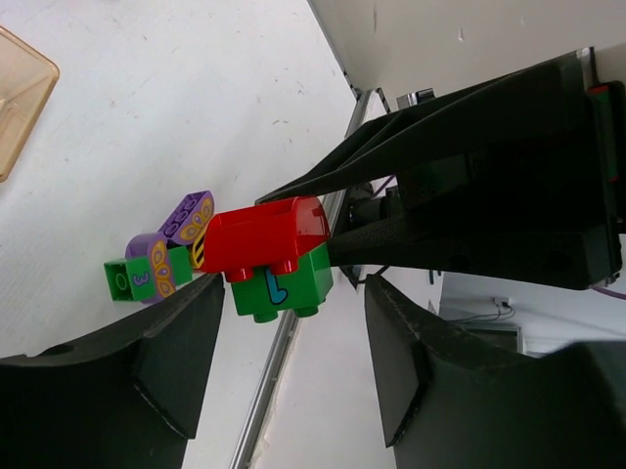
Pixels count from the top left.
Operator: From the camera's view, which side of the red lego at column 272, row 234 faces away from the green brick at column 129, row 278, left or right, so a sideways reach there won't hit the green brick at column 129, row 278? Format: JSON
Robot: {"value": "right"}
Operator: Is the horizontal gap from the green brick at column 129, row 278 to the left edge bigger than half the image width? Format: JSON
Robot: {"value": "no"}
Operator: If they were matching objects, which would take up more pixels in this wrist-camera shot, the green brick at column 129, row 278 or the red lego at column 272, row 234? Format: JSON
Robot: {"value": "the red lego"}
